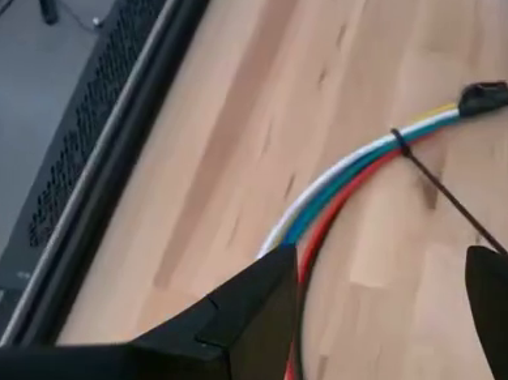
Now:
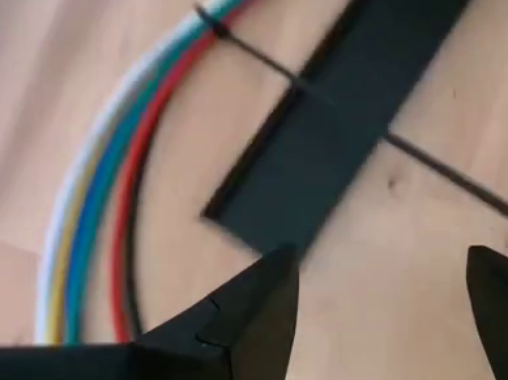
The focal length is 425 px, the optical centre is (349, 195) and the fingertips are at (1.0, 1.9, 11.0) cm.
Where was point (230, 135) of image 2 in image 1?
[390, 232]
